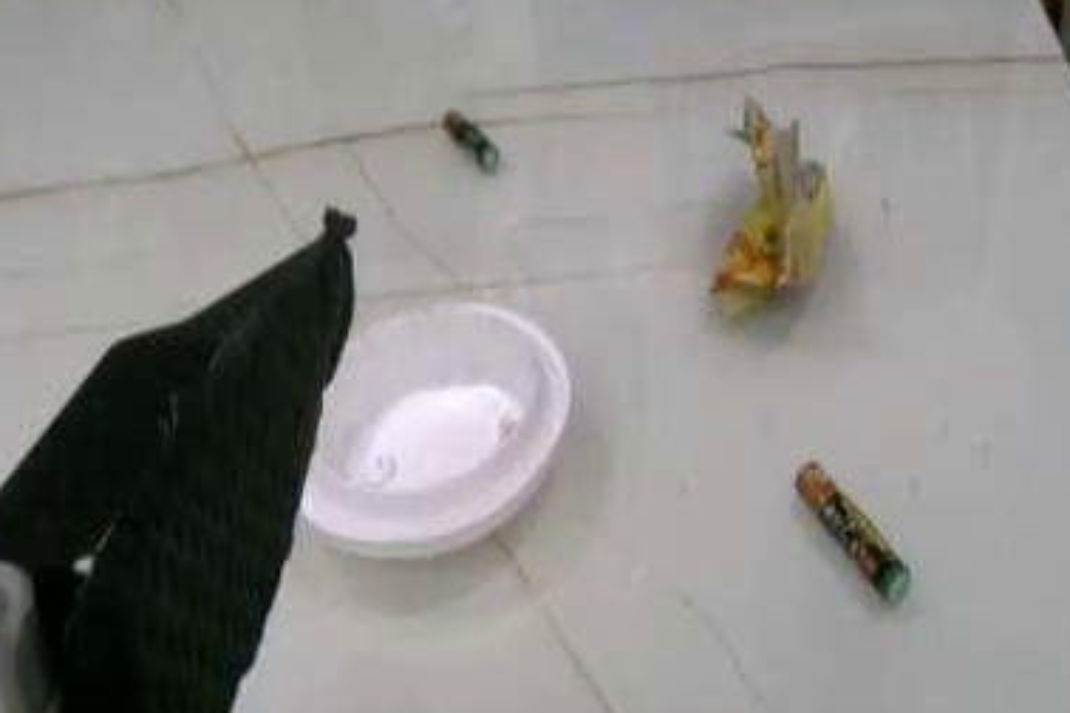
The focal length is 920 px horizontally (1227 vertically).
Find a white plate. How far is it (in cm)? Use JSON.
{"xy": [448, 397], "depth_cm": 32.9}
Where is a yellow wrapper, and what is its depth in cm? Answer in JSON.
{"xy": [777, 250], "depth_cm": 34.9}
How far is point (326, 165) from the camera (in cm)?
45.4
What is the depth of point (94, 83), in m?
0.528
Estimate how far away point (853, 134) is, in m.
0.456
